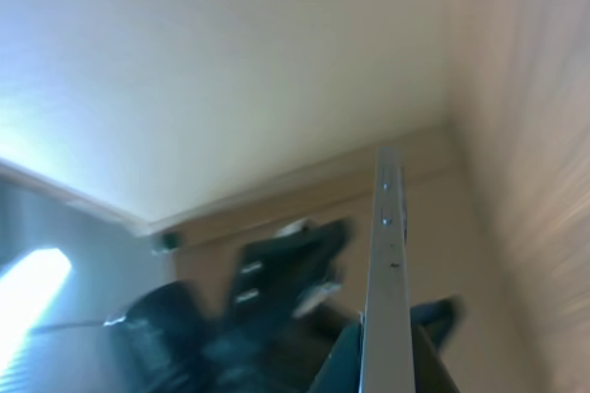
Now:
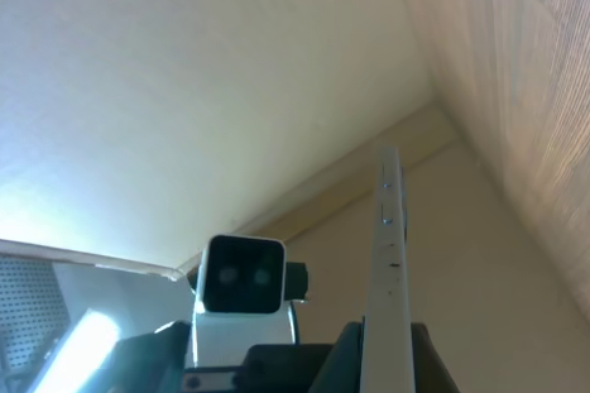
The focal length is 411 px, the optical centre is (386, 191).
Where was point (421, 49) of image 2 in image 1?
[447, 71]
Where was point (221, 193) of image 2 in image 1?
[216, 162]
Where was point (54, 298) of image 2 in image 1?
[8, 225]
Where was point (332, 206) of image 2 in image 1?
[321, 201]
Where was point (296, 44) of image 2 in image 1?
[331, 36]
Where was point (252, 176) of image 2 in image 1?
[250, 152]
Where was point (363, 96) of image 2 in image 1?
[379, 102]
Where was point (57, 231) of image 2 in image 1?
[40, 159]
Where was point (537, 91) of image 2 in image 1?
[561, 140]
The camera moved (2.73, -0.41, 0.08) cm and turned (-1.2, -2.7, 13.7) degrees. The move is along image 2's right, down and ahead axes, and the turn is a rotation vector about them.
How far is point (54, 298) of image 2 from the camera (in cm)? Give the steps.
Same point in image 1: (8, 225)
Lens distortion: small
With the camera's turn undone = (8, 225) rotated by (1.2, 2.7, -13.7) degrees = (60, 298)
Parallax in x = 60 - 54 = 6 px, too small to triangulate
Estimated depth ≈ 177.3 cm
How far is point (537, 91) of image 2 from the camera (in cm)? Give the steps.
Same point in image 1: (561, 140)
Lens distortion: small
With the camera's turn undone = (561, 140) rotated by (1.2, 2.7, -13.7) degrees = (566, 87)
Parallax in x = 566 - 537 = 29 px
Pixels from centre = 566 - 386 = 180 px
Depth = (focal length * move right - pixels from centre * move ahead) / parallax = (411 * 2.73 - 180 * 0.08) / 29 = (1122.03 - 14.4) / 29 = 1107.63 / 29 = 38.2 cm
